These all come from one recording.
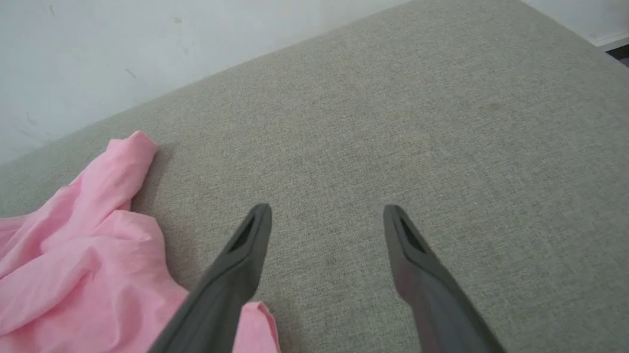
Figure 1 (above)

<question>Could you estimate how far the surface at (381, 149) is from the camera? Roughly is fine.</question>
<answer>Roughly 232mm from the viewpoint.</answer>
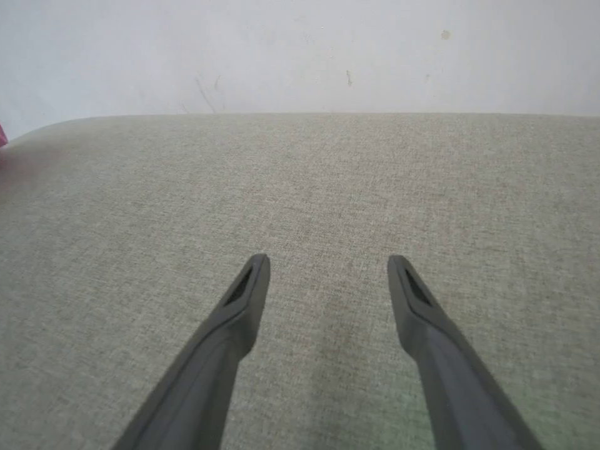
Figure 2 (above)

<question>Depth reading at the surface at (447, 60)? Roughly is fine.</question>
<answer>I'd estimate 362mm.</answer>
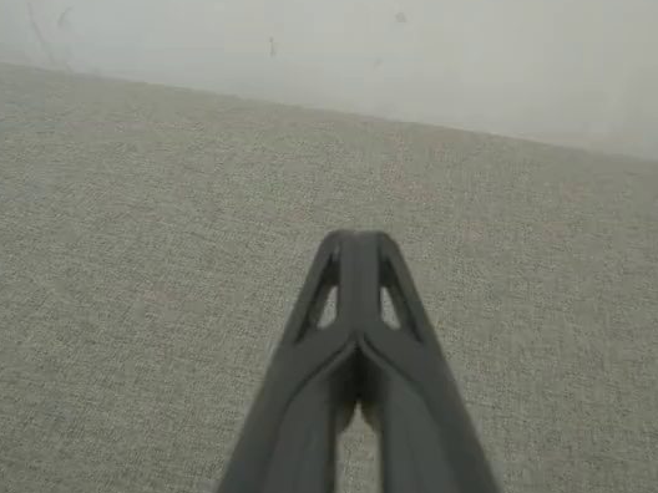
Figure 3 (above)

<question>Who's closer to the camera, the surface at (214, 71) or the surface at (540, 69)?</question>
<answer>Closer: the surface at (540, 69)</answer>
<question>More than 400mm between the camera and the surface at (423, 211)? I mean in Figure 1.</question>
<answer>nope</answer>
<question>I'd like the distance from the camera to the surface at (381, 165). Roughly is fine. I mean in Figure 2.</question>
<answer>Around 208mm.</answer>
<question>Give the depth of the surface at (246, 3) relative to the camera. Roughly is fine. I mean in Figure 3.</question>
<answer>Around 571mm.</answer>
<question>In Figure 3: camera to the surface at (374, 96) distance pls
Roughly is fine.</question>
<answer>Maybe 603mm.</answer>
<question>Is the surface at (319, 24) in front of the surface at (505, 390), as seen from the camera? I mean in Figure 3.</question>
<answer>nope</answer>
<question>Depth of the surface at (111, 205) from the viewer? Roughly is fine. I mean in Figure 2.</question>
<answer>It's 227mm away.</answer>
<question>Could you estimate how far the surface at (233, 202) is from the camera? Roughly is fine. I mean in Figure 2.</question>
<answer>Roughly 202mm.</answer>
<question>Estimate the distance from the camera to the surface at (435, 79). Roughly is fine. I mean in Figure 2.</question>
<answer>It's roughly 381mm from the lens.</answer>
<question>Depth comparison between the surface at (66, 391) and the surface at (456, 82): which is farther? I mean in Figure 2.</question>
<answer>The farther one is the surface at (456, 82).</answer>
